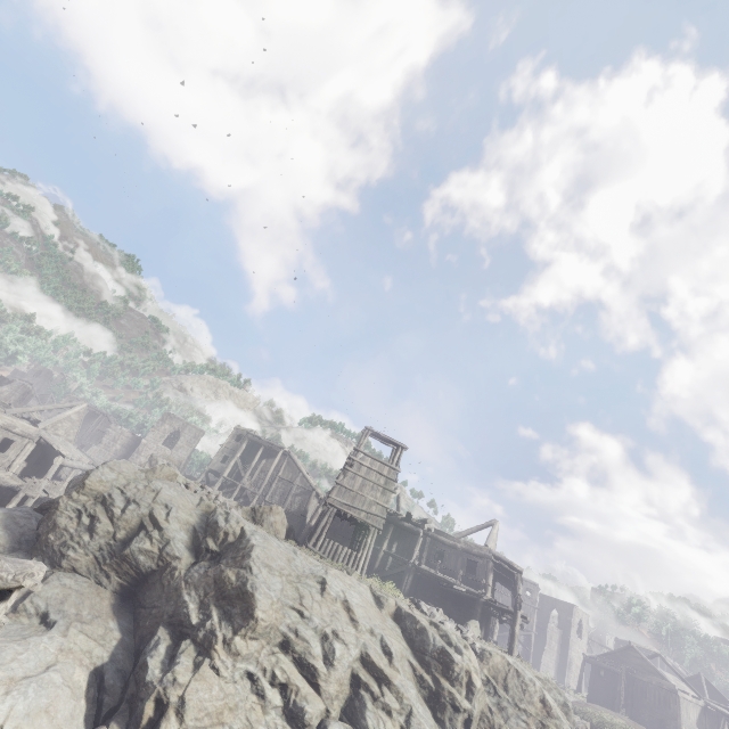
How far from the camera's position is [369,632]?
13.4 metres

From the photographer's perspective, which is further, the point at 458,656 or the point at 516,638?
the point at 516,638

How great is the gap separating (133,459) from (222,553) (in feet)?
143

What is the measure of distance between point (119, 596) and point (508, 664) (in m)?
16.2

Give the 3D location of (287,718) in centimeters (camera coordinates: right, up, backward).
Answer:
(-223, -1024, -1055)

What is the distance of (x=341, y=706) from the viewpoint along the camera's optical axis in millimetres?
11805

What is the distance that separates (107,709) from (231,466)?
1270 inches

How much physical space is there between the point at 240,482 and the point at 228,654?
31007 millimetres

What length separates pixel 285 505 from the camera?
131ft

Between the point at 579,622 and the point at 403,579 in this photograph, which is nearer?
the point at 403,579

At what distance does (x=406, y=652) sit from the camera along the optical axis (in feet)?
46.4

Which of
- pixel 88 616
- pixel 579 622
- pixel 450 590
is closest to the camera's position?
pixel 88 616

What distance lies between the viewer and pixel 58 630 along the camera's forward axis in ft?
35.2

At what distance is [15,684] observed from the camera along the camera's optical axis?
8516 millimetres

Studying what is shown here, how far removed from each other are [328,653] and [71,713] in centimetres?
680

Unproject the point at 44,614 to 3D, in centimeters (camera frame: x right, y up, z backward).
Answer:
(-977, -765, -1115)

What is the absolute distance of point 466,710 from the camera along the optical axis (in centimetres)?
1324

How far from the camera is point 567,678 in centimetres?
5731

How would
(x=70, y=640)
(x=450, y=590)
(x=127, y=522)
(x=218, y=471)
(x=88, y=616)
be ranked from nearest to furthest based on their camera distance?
1. (x=70, y=640)
2. (x=88, y=616)
3. (x=127, y=522)
4. (x=450, y=590)
5. (x=218, y=471)

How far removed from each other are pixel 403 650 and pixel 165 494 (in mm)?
11314

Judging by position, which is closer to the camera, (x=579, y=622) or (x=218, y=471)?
(x=218, y=471)

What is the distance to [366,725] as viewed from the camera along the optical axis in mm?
11297

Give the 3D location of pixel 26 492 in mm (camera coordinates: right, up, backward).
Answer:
(-20848, -7910, -22500)
